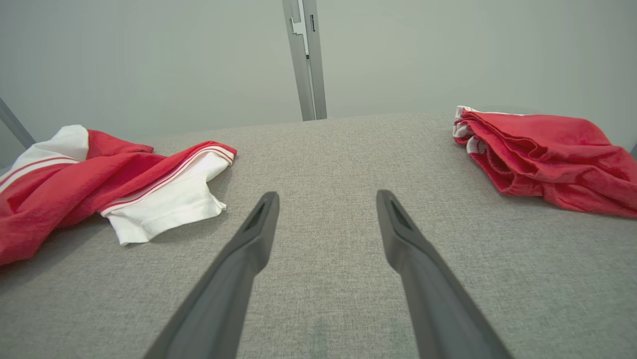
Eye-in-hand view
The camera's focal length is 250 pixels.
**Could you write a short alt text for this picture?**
Two dark gripper fingers reach over a grey fabric-like surface with a red and white cloth item on either side.

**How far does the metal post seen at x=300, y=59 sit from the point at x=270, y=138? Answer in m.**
Straight line: 0.365 m.

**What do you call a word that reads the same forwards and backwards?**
A word that reads the same in both directions is called a palindrome.

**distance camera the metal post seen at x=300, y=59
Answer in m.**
The depth is 0.639 m.

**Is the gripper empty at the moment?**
Yes, there is nothing held between its two fingers.

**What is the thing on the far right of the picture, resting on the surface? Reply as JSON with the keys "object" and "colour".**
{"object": "folded cloth item", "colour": "red with white trim"}

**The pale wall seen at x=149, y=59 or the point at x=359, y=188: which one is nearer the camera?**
The nearer one is the point at x=359, y=188.

